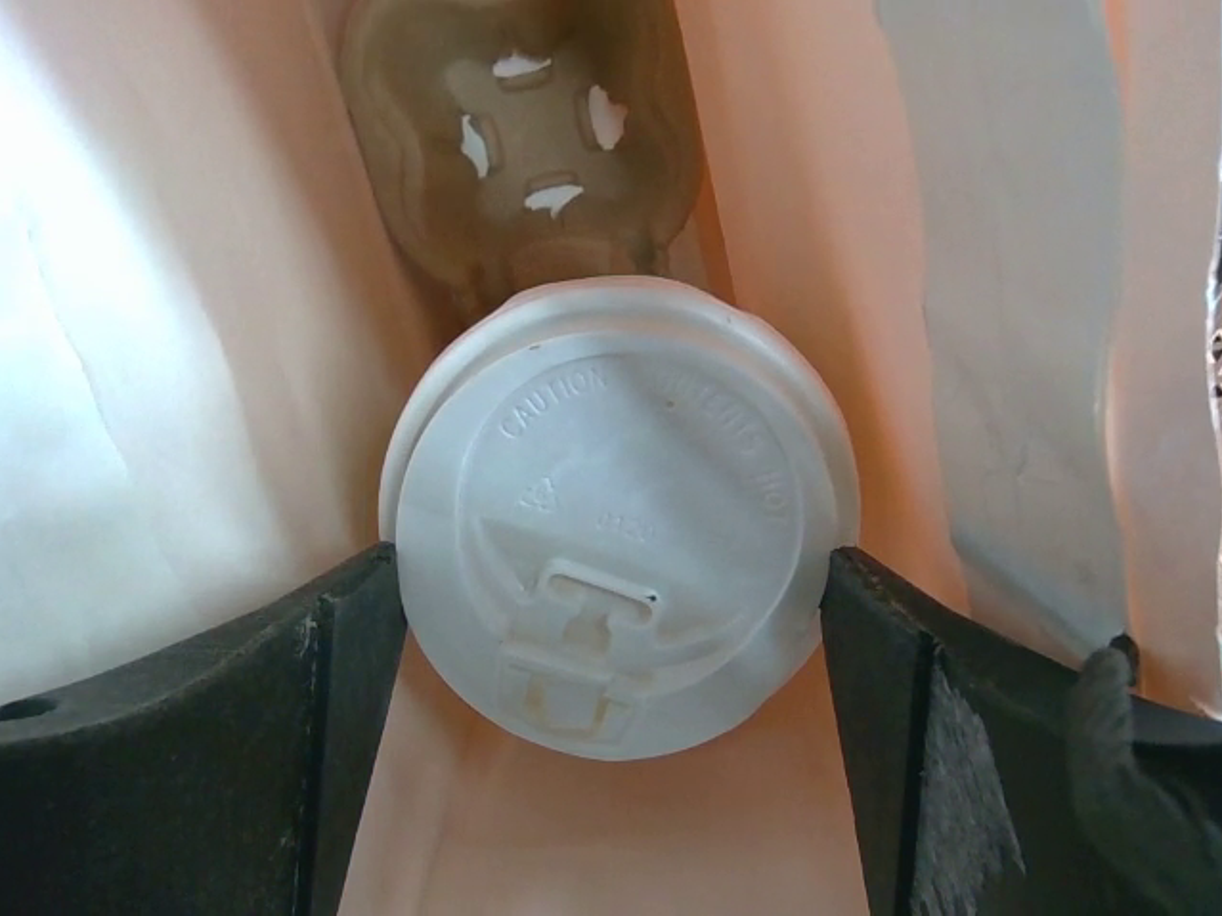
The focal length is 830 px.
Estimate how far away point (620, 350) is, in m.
0.131
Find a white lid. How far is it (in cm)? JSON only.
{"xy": [616, 500], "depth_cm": 14.0}
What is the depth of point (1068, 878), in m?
0.063
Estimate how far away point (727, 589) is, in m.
0.144
